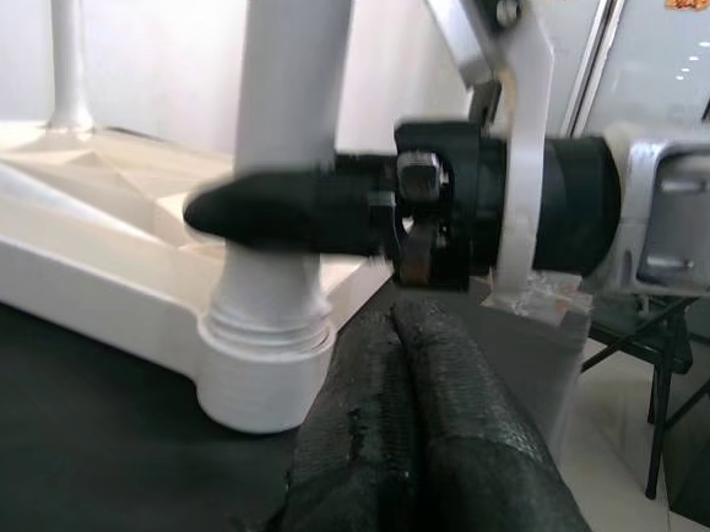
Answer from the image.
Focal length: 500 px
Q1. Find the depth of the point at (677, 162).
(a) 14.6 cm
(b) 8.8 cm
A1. a

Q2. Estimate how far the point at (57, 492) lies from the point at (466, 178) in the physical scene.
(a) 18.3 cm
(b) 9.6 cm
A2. a

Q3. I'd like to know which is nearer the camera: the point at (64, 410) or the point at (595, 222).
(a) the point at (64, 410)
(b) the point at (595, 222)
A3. b

